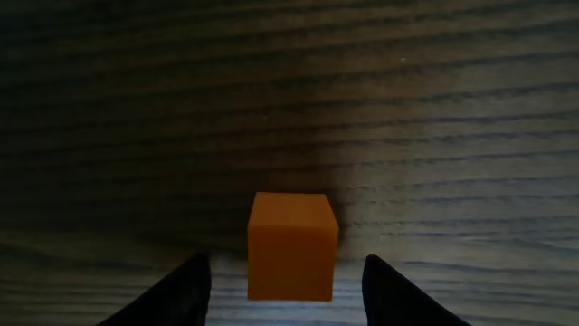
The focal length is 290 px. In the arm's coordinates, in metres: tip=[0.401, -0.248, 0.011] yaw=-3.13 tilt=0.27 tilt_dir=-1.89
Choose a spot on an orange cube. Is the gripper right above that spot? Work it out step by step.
Orange cube: pixel (293, 246)
Where the gripper would land: (283, 272)
Gap right in the image ~ 0.002 m
Gap up in the image ~ 0.015 m
Image right, in the arm's axes = (cos(yaw), sin(yaw)) = (cos(-3.13), sin(-3.13)) = (-1.000, -0.012)
Image up, in the arm's axes = (-sin(yaw), cos(yaw)) = (0.012, -1.000)
Move = gap right * image right + gap up * image up = 0.002 * (-1.000, -0.012) + 0.015 * (0.012, -1.000) = (-0.002, -0.015) m
Target = tip + move = (0.401, -0.248) + (-0.002, -0.015) = (0.399, -0.263) m
Distance to move = sqrt((-0.002)**2 + (-0.015)**2) = 0.015 m
Lined up (within 0.02 m)? 0.015 < 0.02, so yes
